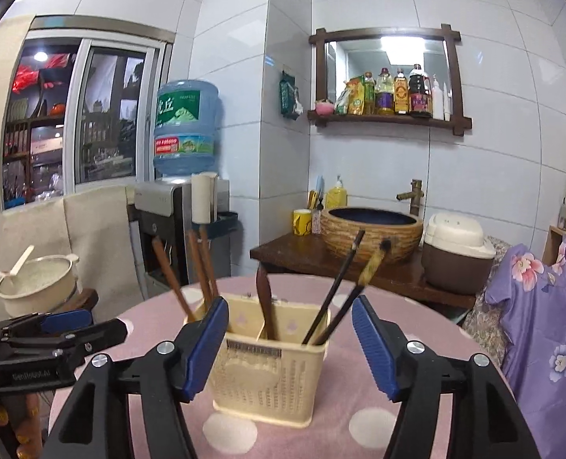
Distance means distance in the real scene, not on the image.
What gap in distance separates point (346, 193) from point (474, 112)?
74.7 cm

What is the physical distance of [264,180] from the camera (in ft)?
3.047

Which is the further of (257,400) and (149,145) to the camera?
(149,145)

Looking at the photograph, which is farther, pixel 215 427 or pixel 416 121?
pixel 416 121

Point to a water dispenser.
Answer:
(183, 203)

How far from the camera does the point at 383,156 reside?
0.999 m

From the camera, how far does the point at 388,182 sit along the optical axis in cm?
101.5

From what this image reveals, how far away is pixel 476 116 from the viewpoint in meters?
0.714

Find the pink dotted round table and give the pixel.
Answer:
[313,448]

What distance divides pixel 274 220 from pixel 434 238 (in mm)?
644

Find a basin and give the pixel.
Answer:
(369,232)

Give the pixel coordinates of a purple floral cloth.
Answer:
(557,338)

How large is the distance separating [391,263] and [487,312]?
1.195ft

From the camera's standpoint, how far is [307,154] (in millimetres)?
1171

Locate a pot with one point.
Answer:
(38, 278)

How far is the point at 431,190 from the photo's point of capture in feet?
2.997

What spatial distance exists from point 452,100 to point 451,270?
2.461 feet

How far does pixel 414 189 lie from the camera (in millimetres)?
875

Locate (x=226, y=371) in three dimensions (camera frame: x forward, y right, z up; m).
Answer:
(0.219, -0.061, -0.148)

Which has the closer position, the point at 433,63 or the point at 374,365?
the point at 374,365

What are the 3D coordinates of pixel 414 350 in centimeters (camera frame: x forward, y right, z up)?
(7.1, 4.8, -4.4)

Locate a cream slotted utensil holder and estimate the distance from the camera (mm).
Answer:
[267, 371], 206 mm

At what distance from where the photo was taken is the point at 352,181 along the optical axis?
1.103 m
